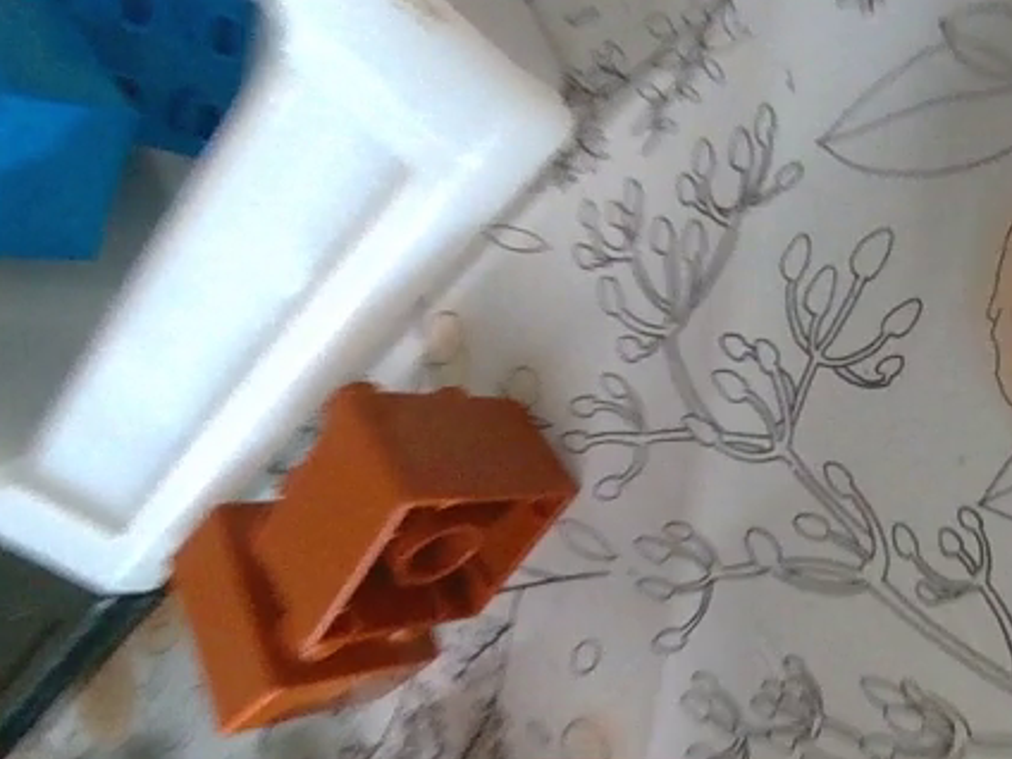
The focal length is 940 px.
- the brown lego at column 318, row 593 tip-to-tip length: 65 mm.
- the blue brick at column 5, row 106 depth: 138 mm.
